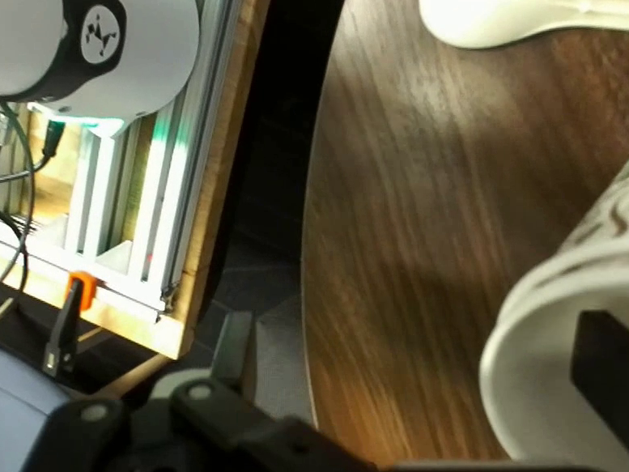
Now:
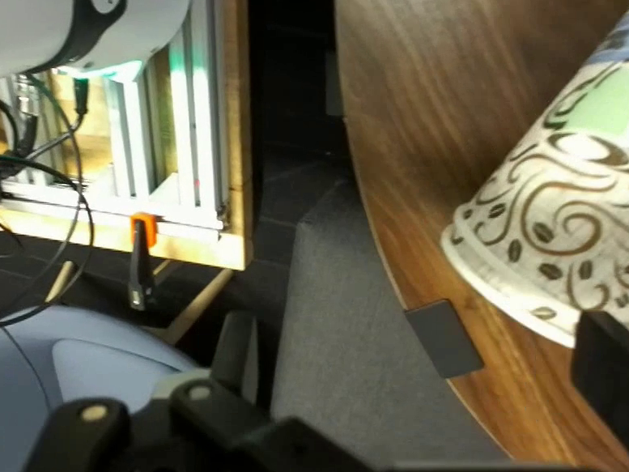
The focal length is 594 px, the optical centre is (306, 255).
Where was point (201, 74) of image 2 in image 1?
[181, 150]
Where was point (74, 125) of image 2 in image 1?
[38, 164]
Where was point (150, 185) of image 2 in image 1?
[100, 246]
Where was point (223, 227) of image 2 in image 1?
[165, 309]
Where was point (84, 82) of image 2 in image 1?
[60, 126]
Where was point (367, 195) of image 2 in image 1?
[307, 323]
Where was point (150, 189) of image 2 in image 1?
[99, 251]
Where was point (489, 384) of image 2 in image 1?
out of view
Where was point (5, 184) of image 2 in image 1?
out of view
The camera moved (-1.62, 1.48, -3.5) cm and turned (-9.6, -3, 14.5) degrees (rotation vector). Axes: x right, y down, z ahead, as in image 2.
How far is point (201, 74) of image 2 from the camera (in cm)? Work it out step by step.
In image 1: (181, 150)
Lens distortion: small
Corrected for the turn = (181, 150) rotated by (9.6, 3, -14.5) degrees = (173, 79)
Parallax in x = 173 - 201 = -28 px
Pixels from centre = 173 - 306 = -133 px
Depth = (focal length * move right - pixels from centre * move ahead) / parallax = (594 * (-1.62) - (-133) * (-3.5)) / (-28) = (-962.28 - 465.5) / (-28) = -1427.78 / (-28) = 51.0 cm
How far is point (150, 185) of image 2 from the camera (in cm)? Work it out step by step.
In image 1: (100, 246)
Lens distortion: small
Corrected for the turn = (100, 246) rotated by (9.6, 3, -14.5) degrees = (124, 195)
Parallax in x = 124 - 150 = -26 px
Pixels from centre = 124 - 306 = -182 px
Depth = (focal length * move right - pixels from centre * move ahead) / parallax = (594 * (-1.62) - (-182) * (-3.5)) / (-26) = (-962.28 - 637) / (-26) = -1599.28 / (-26) = 61.5 cm
